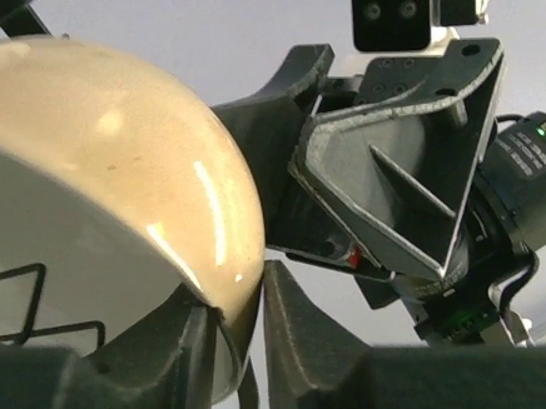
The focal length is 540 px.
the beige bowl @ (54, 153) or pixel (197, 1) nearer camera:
beige bowl @ (54, 153)
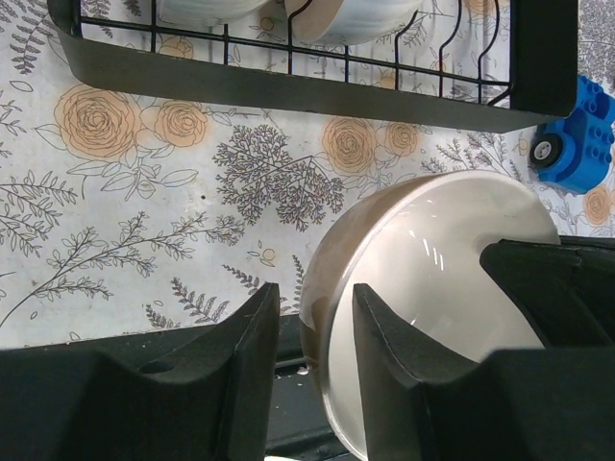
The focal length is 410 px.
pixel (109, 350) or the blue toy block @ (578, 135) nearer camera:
pixel (109, 350)
